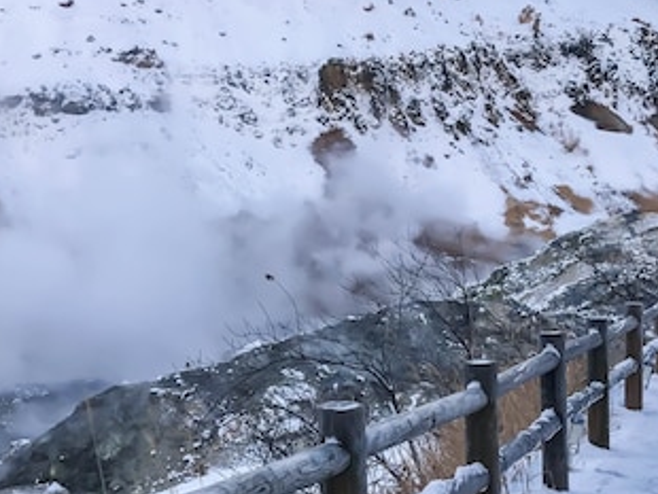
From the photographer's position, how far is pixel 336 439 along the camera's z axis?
3.72 metres

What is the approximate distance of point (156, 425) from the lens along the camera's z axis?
12948 millimetres

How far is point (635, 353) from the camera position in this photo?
30.1 feet

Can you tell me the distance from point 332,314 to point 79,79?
1197cm

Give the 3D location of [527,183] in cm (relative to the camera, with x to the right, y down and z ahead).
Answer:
(619, -199, 3107)

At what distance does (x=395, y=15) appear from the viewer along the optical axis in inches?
1433

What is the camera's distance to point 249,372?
1191 centimetres

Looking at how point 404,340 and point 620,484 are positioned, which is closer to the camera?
point 620,484

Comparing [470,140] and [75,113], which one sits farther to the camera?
[470,140]

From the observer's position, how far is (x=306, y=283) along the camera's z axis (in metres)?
23.2

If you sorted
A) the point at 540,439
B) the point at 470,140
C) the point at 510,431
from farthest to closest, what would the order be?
the point at 470,140, the point at 510,431, the point at 540,439

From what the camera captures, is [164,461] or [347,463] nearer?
[347,463]

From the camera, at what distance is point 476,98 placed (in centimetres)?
3429

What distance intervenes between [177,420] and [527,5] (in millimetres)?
32095

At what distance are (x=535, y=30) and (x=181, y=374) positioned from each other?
28739 millimetres

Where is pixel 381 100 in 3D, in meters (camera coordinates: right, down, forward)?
(1.68, -4.68, 32.10)

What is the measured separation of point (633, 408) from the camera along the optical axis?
375 inches

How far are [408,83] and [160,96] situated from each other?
8602 mm

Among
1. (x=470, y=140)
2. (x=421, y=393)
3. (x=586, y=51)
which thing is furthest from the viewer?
(x=586, y=51)

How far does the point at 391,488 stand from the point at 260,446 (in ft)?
9.18

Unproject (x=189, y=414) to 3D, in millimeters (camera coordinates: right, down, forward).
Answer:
(-1755, 2126, 12819)

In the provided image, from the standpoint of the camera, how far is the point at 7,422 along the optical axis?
54.4 feet

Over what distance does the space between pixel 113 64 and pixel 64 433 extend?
18.3m
